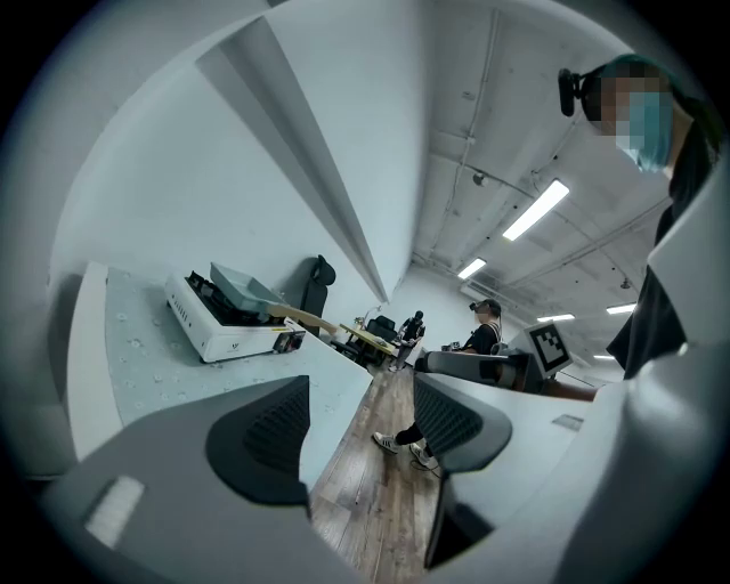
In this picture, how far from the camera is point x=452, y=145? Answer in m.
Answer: 1.512m
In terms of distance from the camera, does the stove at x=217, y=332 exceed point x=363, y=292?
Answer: no
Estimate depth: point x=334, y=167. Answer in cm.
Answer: 66.8cm
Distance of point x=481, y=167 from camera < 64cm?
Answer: no
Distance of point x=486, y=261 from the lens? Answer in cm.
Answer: 300.4cm
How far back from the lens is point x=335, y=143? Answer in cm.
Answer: 56.5cm
